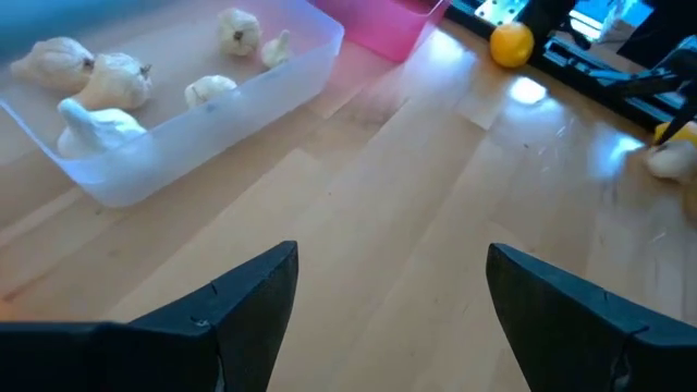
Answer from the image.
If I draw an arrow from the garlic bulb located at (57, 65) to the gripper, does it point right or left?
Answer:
Right.
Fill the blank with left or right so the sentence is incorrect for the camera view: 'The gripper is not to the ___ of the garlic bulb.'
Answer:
Right.
